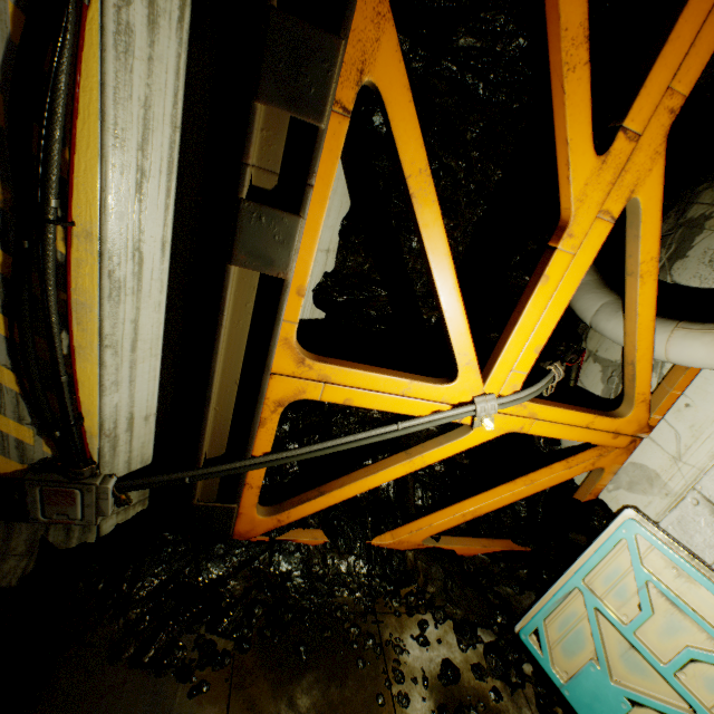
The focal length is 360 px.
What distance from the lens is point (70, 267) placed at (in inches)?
96.8

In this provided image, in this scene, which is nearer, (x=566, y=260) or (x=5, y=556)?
(x=566, y=260)

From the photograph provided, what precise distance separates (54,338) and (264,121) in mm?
2166

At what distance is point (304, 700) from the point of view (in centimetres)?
318

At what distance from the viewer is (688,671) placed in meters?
3.13

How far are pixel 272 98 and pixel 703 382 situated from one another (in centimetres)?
515

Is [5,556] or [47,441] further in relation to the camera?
[5,556]

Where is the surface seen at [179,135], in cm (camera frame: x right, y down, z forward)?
(-124, -154, 249)

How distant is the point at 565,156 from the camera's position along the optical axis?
9.09 feet

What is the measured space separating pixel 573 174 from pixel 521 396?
205cm

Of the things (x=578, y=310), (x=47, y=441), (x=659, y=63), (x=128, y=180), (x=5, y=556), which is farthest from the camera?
(x=578, y=310)

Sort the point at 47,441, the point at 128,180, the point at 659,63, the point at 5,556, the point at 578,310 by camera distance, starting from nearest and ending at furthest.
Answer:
the point at 128,180, the point at 659,63, the point at 47,441, the point at 5,556, the point at 578,310

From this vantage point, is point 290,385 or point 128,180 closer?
point 128,180

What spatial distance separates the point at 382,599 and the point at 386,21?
17.3 ft

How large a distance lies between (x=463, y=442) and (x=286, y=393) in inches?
80.7

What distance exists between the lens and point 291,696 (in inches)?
125

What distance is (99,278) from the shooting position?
8.36ft

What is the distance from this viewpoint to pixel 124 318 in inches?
110

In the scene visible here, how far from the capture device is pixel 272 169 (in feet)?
8.34

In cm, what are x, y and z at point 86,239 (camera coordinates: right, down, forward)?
(-183, -80, 242)

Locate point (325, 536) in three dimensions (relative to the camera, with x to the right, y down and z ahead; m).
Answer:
(-0.39, 2.21, 4.41)

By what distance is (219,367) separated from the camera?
3150 mm

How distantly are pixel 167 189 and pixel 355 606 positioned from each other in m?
4.49
